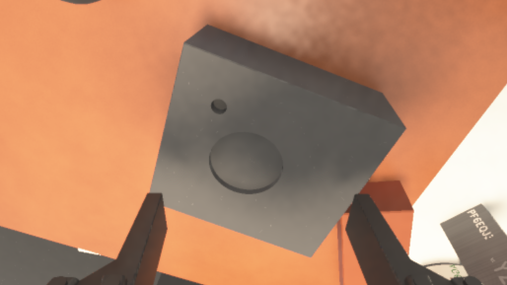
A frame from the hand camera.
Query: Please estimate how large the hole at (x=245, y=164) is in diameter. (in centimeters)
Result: 3.9
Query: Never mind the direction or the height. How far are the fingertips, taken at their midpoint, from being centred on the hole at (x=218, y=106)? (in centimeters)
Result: 4.0
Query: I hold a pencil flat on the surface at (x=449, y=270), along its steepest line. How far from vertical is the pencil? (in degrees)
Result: 0
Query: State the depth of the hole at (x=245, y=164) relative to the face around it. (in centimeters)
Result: 0.4
